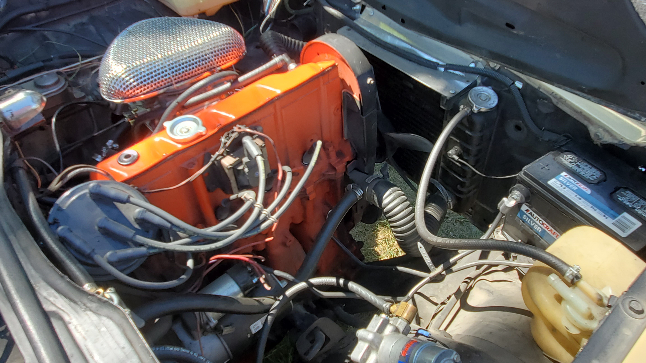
Operator: Where along the depth axis is the orange engine block near (291,134), counting from the camera? Give it in inches. Tell me briefly.
Robot: It's roughly 37.3 inches from the lens.
Operator: Along the viewing direction, how far away is the point at (594,31)? Give it in inches. Tell me briefly.
Robot: About 31.0 inches.
Operator: How far back from the lens is the oil filler cap near (184,128)? Give it in inches. Answer in a sentence.
Robot: The camera is 32.3 inches from the oil filler cap near (184,128).
Operator: Looking at this photo, is the point at (512,281) farther from the camera than the point at (578,250)? (Y/N)
Robot: Y
Operator: depth of the perforated metal air cleaner lid near (165,56)
Give it in inches. Tell me briefly.
Robot: 34.3 inches, roughly.
Operator: Distance between the orange engine block near (291,134) and the perforated metal air cleaner lid near (165,56) please
Give it in inches. Tell me briefly.
Robot: It's about 10.2 inches.
Operator: Estimate the distance from the camera to the point at (231,161). Give it in inches. Tell me briefly.
Robot: 31.7 inches.
